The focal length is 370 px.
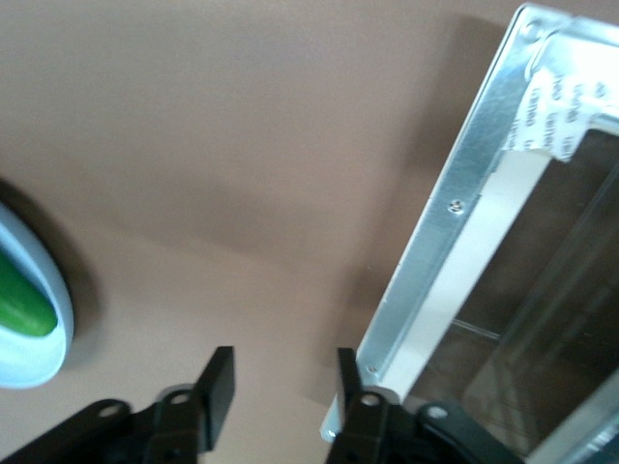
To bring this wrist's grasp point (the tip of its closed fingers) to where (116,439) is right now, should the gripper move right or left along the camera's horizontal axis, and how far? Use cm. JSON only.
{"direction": "left", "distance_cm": 4.2}

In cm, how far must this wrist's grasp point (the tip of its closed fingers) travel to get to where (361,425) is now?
6.7

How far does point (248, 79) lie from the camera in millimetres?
212

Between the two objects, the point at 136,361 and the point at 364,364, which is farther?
the point at 136,361

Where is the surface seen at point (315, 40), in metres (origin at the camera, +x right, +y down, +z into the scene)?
(0.001, -0.102, 0.196)

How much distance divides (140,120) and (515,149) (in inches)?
8.51

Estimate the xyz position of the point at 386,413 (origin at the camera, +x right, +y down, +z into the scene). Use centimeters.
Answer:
(1.9, 4.9, 10.0)

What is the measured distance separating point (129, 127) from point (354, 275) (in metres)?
0.177

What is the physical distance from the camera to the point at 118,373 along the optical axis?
35.9 centimetres

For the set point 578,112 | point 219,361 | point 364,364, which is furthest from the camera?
point 364,364

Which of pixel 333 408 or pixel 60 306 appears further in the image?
pixel 60 306

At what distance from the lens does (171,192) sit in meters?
0.256

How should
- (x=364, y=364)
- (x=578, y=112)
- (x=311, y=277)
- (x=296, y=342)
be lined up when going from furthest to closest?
(x=296, y=342) → (x=311, y=277) → (x=364, y=364) → (x=578, y=112)

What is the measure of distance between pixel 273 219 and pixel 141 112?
10.7 centimetres

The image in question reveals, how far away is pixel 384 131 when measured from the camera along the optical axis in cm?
20.9

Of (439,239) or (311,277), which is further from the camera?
(311,277)

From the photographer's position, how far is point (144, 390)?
0.361 m

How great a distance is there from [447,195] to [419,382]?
167 millimetres

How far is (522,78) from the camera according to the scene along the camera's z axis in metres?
0.155

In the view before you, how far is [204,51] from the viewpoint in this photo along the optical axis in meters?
0.210

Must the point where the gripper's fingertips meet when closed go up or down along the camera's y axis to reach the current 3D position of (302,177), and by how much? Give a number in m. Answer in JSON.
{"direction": "up", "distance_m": 0.087}

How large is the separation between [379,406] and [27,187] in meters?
0.306

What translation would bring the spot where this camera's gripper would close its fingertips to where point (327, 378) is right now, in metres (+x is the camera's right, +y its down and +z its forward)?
(0.021, 0.066, 0.148)

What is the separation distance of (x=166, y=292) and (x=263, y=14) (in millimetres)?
213

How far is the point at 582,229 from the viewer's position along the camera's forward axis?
0.210 metres

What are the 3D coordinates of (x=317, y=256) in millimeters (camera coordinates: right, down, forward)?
(3, 16, 254)

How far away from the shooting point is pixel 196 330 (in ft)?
1.014
